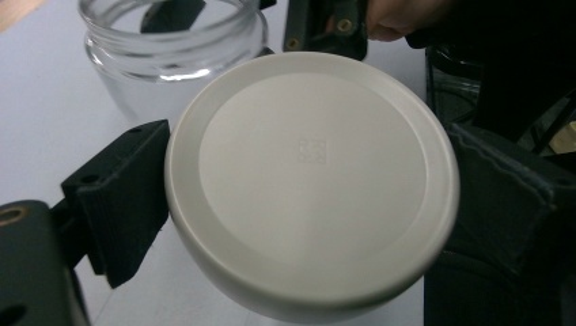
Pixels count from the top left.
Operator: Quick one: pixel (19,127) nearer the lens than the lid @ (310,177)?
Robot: No
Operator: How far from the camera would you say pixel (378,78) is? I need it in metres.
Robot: Close to 0.098 metres.
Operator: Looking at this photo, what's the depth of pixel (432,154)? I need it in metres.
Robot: Around 0.084 metres.
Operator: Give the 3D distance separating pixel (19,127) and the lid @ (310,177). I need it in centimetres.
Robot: Roughly 32.6 centimetres in a straight line.
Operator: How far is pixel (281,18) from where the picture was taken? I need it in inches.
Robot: I'd say 15.3 inches.
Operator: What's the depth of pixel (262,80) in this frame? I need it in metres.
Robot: The depth is 0.096 metres.
